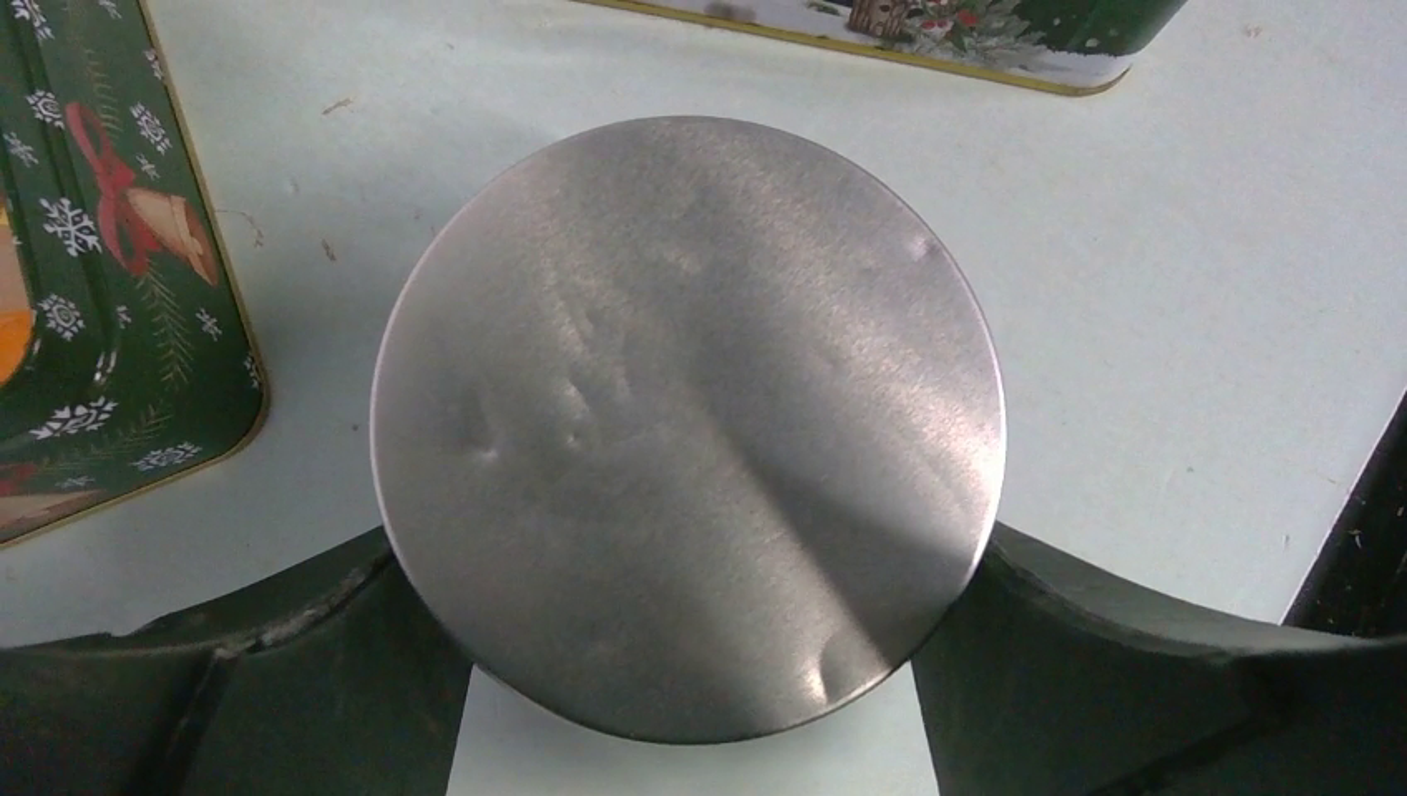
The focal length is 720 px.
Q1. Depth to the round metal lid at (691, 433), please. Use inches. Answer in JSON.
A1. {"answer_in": 3.5}

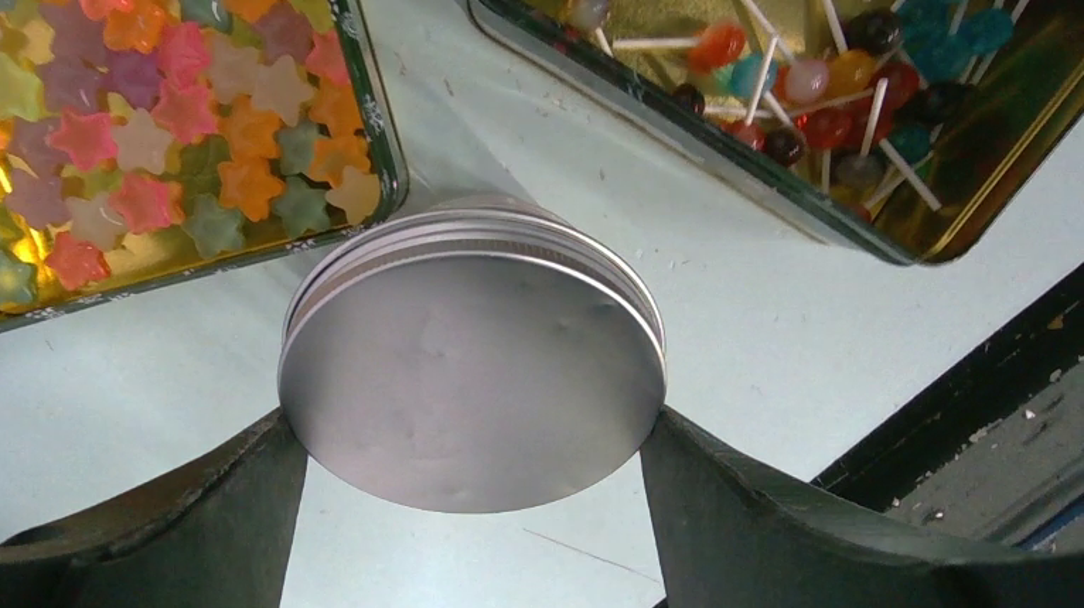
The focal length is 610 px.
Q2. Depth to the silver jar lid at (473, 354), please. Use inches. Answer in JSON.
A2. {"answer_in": 4.5}

